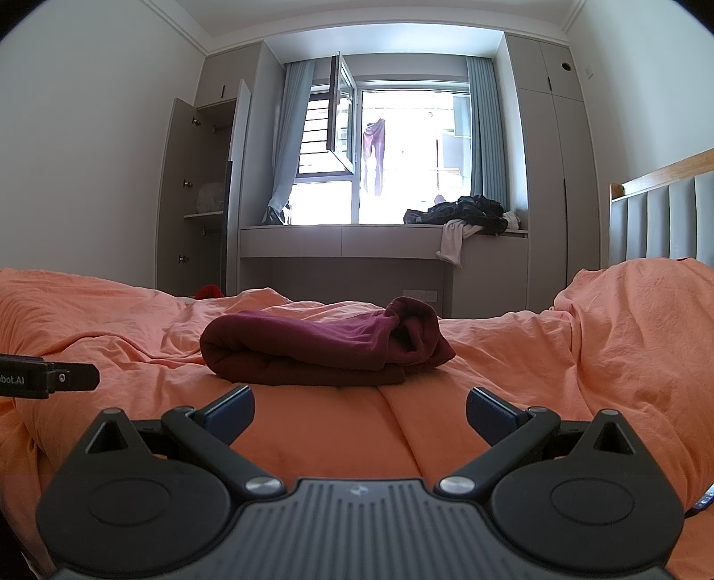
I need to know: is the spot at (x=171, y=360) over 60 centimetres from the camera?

No.

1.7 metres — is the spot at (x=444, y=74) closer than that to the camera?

No.

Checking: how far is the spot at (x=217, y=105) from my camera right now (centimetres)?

~201.6 centimetres.

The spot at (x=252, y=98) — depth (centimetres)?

~195.5 centimetres.

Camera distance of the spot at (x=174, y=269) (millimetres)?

~2110 millimetres.

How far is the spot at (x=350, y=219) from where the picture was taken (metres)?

~2.634 metres.

